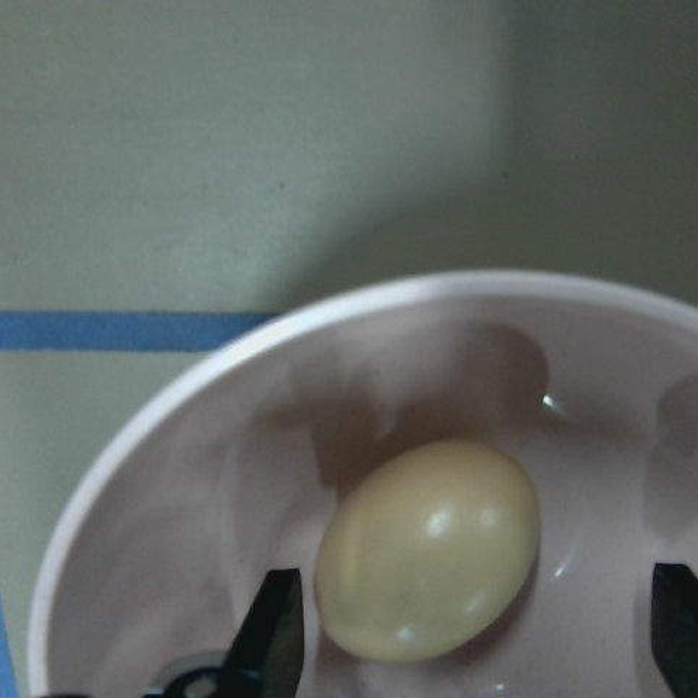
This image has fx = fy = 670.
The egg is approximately 2.2 inches in width.
